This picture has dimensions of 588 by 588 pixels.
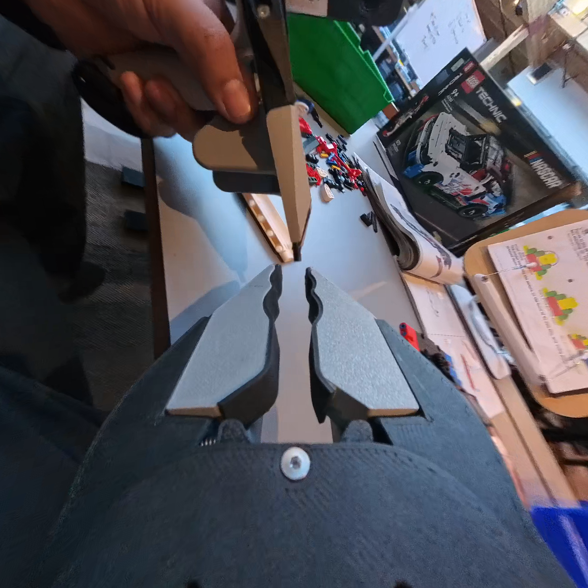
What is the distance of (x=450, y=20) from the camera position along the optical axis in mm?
2354

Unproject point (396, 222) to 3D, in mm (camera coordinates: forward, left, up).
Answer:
(417, -173, 121)

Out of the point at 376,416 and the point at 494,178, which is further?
the point at 494,178

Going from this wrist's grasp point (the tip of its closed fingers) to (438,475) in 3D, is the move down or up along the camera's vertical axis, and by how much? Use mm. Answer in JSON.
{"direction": "down", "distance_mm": 50}

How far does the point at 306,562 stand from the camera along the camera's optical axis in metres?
0.038

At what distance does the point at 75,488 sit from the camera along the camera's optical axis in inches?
1.93

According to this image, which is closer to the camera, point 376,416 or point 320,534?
point 320,534

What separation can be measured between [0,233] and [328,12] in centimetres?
30.6

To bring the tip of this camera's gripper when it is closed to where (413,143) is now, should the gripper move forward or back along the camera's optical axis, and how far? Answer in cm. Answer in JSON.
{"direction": "forward", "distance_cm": 54.5}

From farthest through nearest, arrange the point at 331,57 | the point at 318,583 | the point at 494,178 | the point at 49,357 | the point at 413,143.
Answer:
the point at 413,143 > the point at 494,178 > the point at 331,57 > the point at 49,357 > the point at 318,583

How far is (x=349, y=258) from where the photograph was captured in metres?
0.315

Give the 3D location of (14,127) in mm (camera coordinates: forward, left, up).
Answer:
(213, 242, 144)

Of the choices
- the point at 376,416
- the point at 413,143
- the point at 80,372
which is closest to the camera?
the point at 376,416

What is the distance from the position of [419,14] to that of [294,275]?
11.387ft

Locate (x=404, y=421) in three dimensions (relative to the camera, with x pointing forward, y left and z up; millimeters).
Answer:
(62, -28, -32)

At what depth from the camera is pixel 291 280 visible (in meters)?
0.224

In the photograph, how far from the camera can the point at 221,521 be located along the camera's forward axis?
0.042m

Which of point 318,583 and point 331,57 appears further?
point 331,57

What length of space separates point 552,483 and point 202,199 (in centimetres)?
74.8

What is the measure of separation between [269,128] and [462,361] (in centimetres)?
46.3

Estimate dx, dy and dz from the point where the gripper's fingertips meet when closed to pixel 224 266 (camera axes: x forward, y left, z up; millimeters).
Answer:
(30, 51, 6)

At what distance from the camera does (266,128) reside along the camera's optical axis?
130mm

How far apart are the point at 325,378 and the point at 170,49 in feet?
0.610

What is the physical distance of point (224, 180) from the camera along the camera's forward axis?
0.531 ft

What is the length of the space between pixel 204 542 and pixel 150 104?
0.196 m

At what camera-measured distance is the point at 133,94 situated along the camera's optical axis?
0.464 ft

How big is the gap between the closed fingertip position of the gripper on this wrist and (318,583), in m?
0.130
